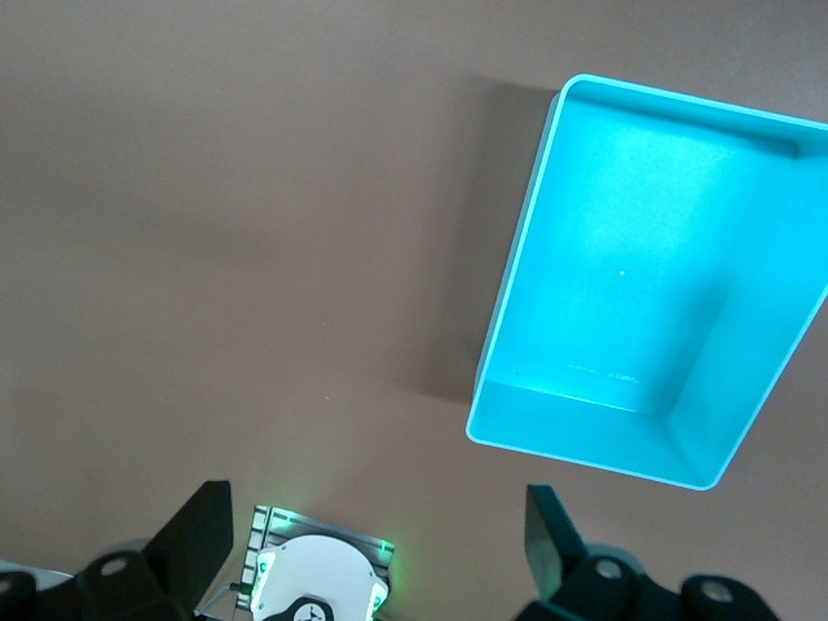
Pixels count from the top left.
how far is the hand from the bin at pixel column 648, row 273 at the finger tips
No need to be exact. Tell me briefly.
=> 419 mm, roughly.
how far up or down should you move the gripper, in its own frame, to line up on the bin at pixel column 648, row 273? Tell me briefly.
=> Move 60 mm up.
